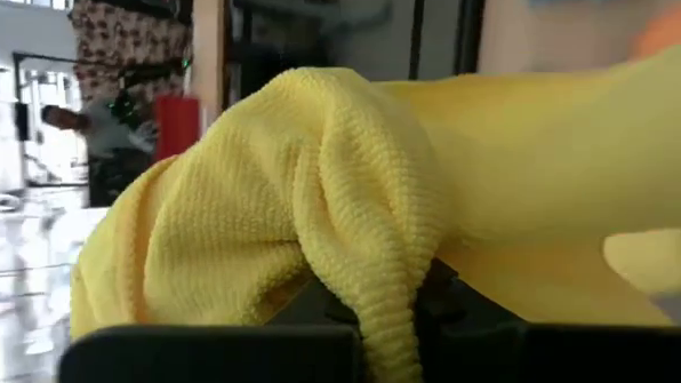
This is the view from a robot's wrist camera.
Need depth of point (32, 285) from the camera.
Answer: 322.1cm
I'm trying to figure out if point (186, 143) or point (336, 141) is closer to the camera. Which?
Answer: point (336, 141)
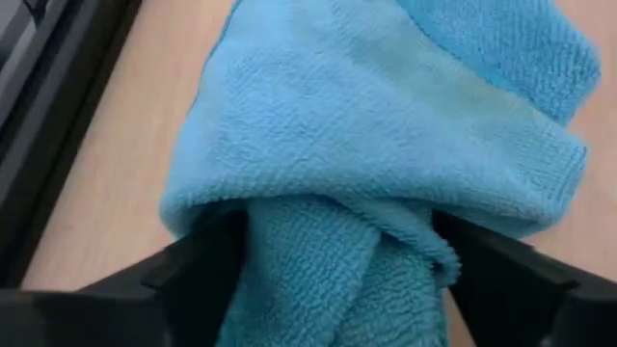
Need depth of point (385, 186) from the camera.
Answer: 7.9cm
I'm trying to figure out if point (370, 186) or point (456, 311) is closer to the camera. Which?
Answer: point (370, 186)
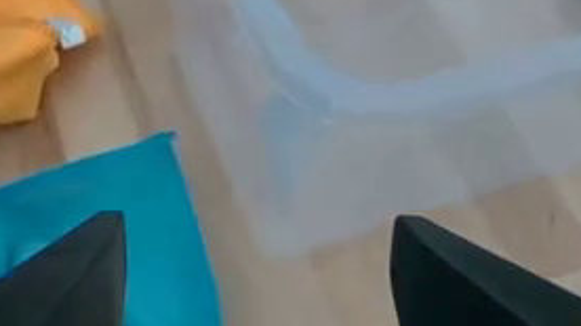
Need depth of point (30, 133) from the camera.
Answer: 32.7cm
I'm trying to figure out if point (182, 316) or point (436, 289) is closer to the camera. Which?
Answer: point (436, 289)
